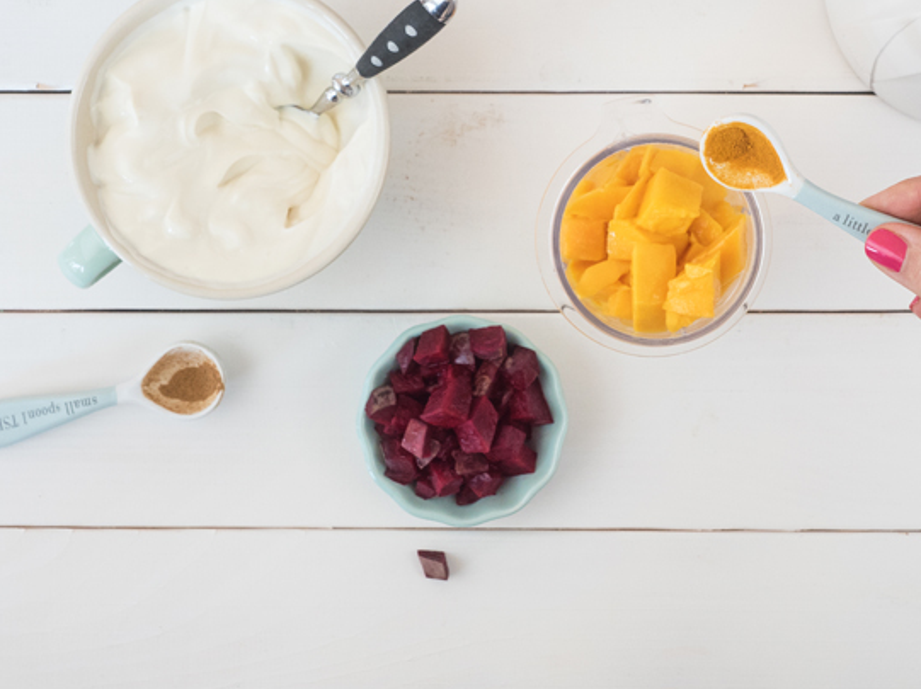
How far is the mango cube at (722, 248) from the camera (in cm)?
64.2
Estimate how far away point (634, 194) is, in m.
0.636
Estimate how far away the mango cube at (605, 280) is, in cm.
64.3
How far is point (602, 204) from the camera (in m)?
0.642
